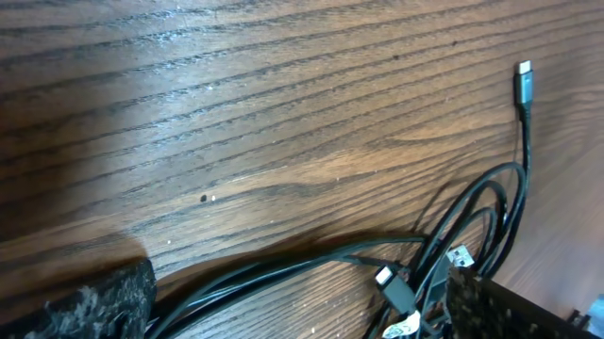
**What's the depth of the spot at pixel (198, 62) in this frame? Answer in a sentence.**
The distance from the camera to the spot at pixel (198, 62) is 9.1 cm.

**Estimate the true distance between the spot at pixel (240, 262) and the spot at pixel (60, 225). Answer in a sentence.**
The distance separating the spot at pixel (240, 262) and the spot at pixel (60, 225) is roughly 5.7 cm.

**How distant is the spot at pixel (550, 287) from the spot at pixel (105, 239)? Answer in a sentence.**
From the spot at pixel (105, 239) to the spot at pixel (550, 287) it is 47.9 cm.

